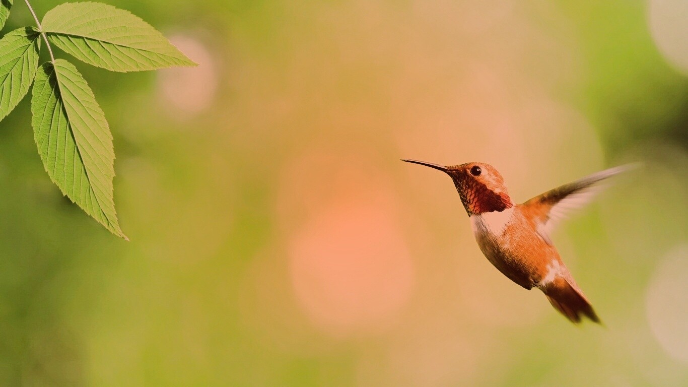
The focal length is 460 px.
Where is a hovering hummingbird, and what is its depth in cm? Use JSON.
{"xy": [526, 230], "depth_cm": 15.6}
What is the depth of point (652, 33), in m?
0.180
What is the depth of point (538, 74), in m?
0.177
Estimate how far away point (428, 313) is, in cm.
17.7
